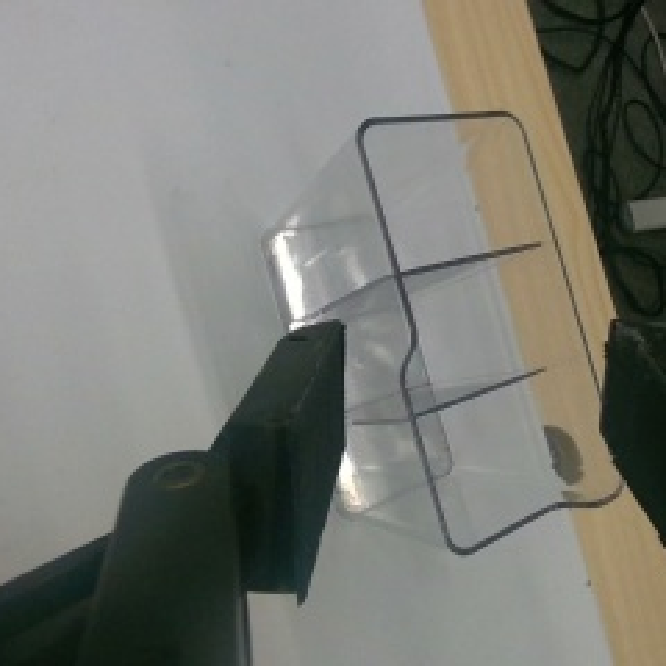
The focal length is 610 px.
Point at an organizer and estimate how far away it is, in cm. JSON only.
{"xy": [362, 259], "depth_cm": 18.0}
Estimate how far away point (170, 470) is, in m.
0.066
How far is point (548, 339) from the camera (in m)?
0.202
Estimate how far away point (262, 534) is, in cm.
6.9
